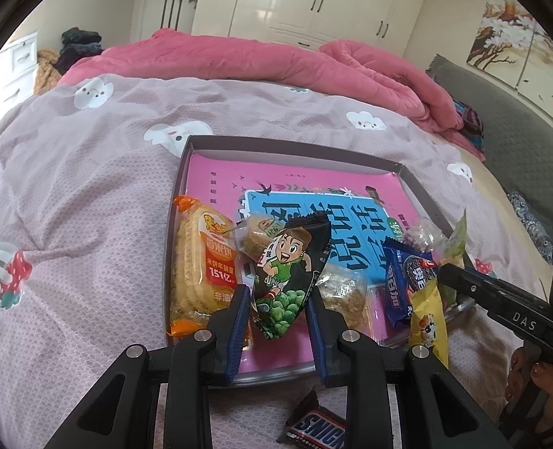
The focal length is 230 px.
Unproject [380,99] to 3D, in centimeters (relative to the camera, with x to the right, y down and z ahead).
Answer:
(34.6, -42.4, 64.0)

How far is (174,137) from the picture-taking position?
0.254 meters

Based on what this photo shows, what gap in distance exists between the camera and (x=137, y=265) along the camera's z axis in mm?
143

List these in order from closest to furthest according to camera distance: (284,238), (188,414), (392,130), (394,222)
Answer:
1. (188,414)
2. (284,238)
3. (394,222)
4. (392,130)

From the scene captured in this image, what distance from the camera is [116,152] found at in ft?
0.680

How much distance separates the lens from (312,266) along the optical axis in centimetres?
11.7

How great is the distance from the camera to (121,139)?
0.225m

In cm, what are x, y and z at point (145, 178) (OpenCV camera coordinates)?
(-12.5, -4.5, 19.3)

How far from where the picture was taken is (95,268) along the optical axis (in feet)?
0.442

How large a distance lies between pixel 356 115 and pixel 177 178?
413 mm

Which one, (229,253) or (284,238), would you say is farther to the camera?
(229,253)

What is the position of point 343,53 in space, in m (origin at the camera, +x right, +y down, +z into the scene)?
(0.269, -0.700, 0.724)

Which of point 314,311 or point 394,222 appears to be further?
point 394,222

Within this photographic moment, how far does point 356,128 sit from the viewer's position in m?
0.386

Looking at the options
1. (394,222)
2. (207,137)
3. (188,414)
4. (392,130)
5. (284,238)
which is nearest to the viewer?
(188,414)

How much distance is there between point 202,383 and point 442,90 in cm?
124.9

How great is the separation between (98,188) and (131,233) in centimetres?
6.9

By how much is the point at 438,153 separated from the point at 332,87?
0.368 metres

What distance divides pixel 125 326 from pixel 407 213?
0.318 m

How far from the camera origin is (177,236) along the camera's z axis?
13.8cm

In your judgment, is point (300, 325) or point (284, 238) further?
point (300, 325)

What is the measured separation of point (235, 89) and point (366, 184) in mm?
297

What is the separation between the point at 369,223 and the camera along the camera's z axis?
0.776 feet
